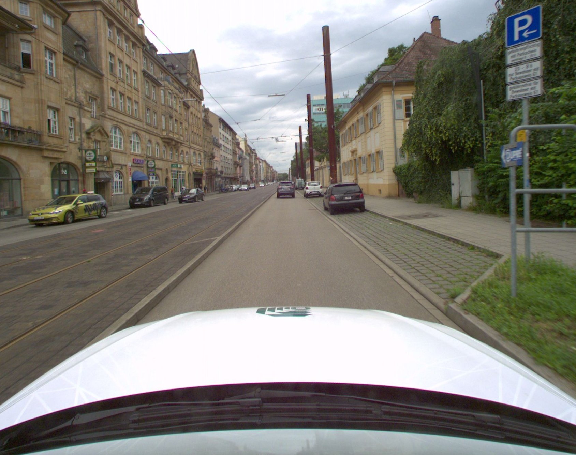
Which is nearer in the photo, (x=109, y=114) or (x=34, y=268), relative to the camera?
(x=34, y=268)

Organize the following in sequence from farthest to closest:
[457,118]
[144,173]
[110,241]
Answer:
1. [144,173]
2. [457,118]
3. [110,241]

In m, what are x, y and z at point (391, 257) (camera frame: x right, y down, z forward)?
(1.97, 0.54, 6.46)

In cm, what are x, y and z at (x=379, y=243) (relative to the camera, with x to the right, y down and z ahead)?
(213, 34, 786)

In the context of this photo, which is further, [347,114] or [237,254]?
[347,114]

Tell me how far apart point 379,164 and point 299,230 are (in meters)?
15.4

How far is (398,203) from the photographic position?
54.6 ft

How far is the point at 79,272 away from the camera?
19.0 feet

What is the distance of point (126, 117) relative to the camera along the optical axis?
33.4 meters

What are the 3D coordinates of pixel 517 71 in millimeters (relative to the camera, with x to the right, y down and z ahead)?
(3201, -2147, 4443)

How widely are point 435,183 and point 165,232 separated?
1169 cm

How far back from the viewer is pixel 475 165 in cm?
1116

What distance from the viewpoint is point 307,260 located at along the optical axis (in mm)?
6692

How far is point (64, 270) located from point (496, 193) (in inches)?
460

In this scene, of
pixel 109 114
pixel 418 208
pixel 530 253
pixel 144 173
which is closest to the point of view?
pixel 530 253

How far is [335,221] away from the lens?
1249 cm

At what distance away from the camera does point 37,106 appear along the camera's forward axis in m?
20.4

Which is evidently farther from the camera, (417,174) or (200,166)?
(200,166)

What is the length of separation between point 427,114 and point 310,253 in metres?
8.60

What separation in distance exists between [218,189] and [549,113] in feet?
239

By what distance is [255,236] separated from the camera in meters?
9.55

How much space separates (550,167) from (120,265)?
10140 millimetres

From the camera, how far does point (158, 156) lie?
43.2 metres
